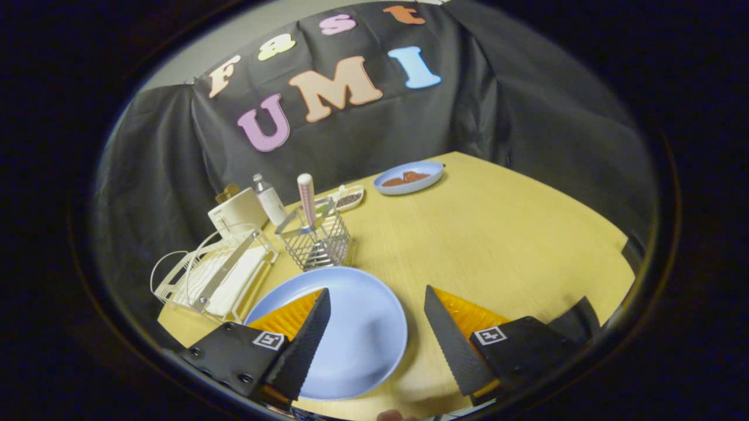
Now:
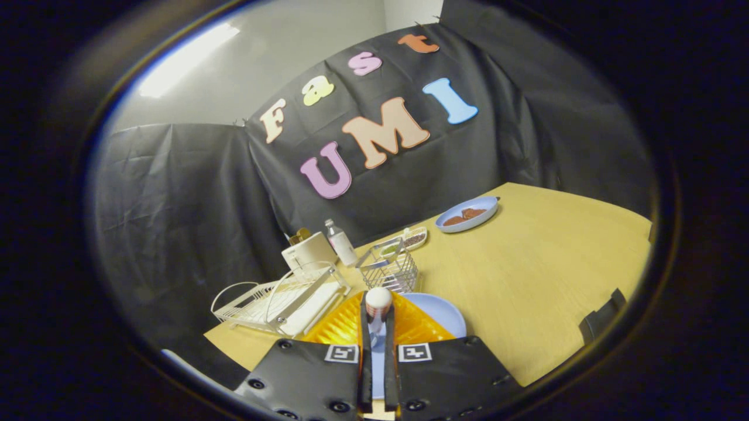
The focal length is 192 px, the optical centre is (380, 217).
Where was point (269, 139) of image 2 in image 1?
[212, 93]
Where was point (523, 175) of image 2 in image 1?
[473, 147]
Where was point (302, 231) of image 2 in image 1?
[230, 187]
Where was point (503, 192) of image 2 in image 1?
[450, 160]
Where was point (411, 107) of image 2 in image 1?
[370, 67]
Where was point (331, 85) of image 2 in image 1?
[292, 42]
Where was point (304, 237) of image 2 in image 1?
[232, 194]
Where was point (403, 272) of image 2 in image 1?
[332, 237]
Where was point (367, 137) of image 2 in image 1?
[314, 90]
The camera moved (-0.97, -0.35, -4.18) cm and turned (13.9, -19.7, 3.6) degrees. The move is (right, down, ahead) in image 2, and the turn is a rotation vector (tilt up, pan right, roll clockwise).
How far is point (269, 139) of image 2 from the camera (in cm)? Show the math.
Same point in image 1: (212, 93)
Lens distortion: too large to triangulate
Depth: about 110.7 cm
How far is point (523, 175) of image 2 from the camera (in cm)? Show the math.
Same point in image 1: (473, 147)
Lens distortion: too large to triangulate
Depth: about 67.1 cm
